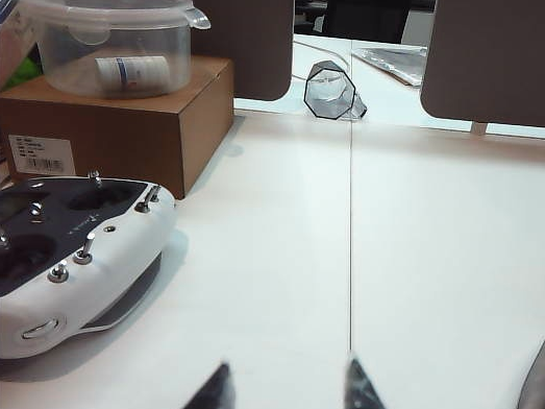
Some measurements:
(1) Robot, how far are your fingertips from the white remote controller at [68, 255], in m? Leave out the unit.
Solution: 0.25
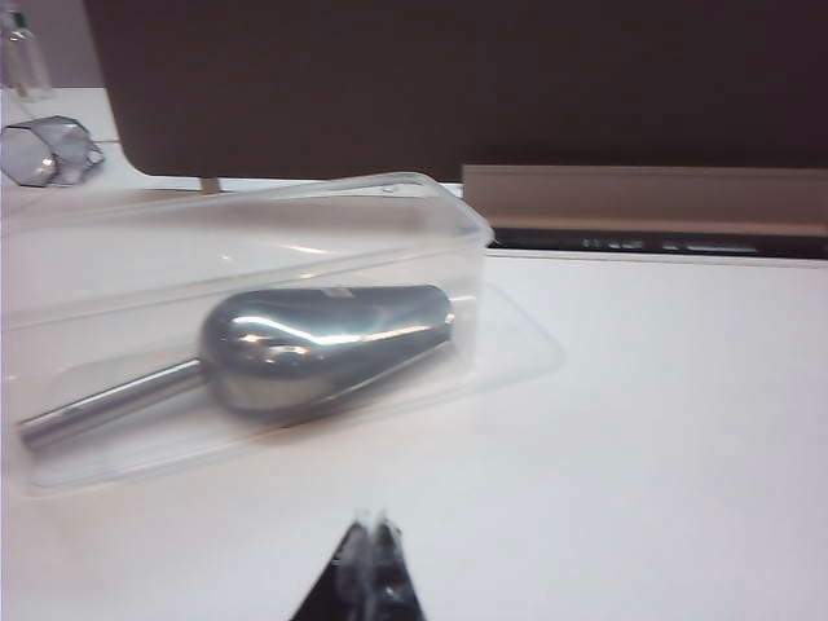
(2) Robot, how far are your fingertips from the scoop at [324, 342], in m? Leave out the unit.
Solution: 0.26
